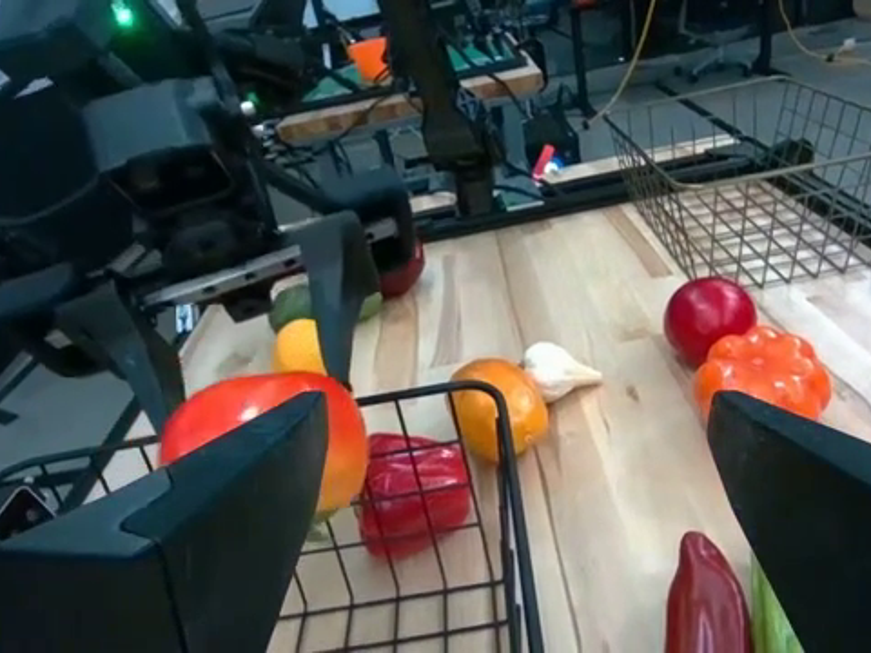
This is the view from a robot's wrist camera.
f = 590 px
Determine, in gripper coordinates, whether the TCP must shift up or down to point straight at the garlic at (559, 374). down
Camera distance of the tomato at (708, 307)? 44.1 cm
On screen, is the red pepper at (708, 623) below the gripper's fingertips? yes
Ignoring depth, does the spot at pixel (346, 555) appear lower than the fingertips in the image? yes
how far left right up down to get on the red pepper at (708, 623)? 9.4 cm right; 16.6 cm down
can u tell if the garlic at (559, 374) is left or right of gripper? right
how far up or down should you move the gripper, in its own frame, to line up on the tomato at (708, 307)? 9.0 cm down
